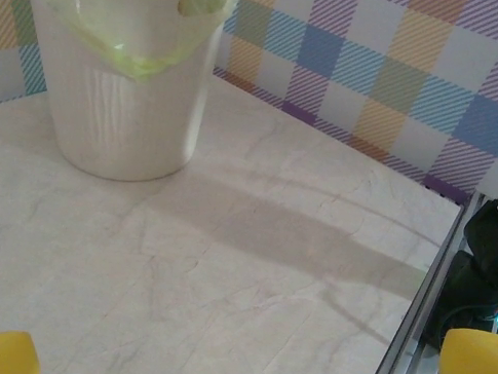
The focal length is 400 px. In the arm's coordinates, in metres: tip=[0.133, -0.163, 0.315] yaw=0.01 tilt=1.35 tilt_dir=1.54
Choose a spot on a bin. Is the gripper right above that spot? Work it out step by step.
Bin: pixel (129, 24)
Going straight down, the gripper lands: below the picture
Gap right in the picture: about -0.101 m
Gap up in the picture: about 0.398 m
Picture right, in the arm's axes = (cos(yaw), sin(yaw)) = (cos(0.01), sin(0.01)) = (1.000, 0.010)
Picture up, in the arm's axes = (-sin(yaw), cos(yaw)) = (-0.010, 1.000)
Move = gap right * picture right + gap up * picture up = -0.101 * (1.000, 0.010) + 0.398 * (-0.010, 1.000) = (-0.105, 0.397) m
Goal = tip + move = (0.133, -0.163) + (-0.105, 0.397) = (0.028, 0.234) m
Distance to move = sqrt((-0.105)^2 + 0.397^2) = 0.411 m
Lined up (within 0.02 m)? 0.411 >= 0.02, so no
